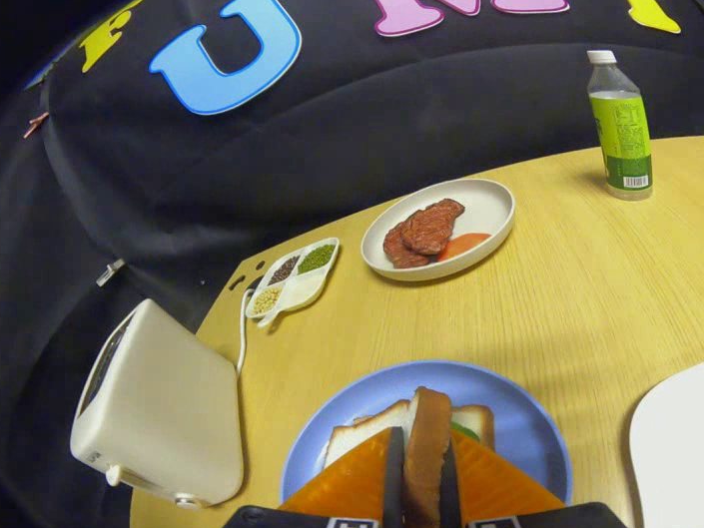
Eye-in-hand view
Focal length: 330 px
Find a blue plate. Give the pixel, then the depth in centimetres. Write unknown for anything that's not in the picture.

(526, 428), 16 cm

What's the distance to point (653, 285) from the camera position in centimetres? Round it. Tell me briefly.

It's 18 cm away.

